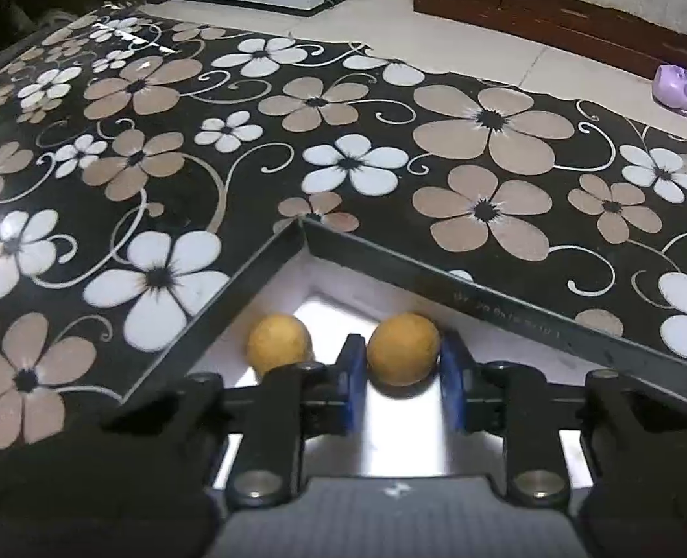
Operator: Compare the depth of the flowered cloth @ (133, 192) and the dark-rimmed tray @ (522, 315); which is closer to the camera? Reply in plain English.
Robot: Between the flowered cloth @ (133, 192) and the dark-rimmed tray @ (522, 315), the one that comes first in depth is the dark-rimmed tray.
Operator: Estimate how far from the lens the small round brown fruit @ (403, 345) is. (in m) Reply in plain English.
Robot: The small round brown fruit @ (403, 345) is at a depth of 0.146 meters.
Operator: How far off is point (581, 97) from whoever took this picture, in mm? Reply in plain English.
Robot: Looking through the camera, point (581, 97) is about 1147 millimeters away.
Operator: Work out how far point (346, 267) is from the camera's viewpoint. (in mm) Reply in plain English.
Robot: From the lens, point (346, 267) is about 176 millimeters away.
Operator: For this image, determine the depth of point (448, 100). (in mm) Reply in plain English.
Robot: Looking through the camera, point (448, 100) is about 300 millimeters away.
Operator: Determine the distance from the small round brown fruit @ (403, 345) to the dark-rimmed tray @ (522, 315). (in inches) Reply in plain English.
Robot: The actual distance between the small round brown fruit @ (403, 345) and the dark-rimmed tray @ (522, 315) is close to 1.5 inches.
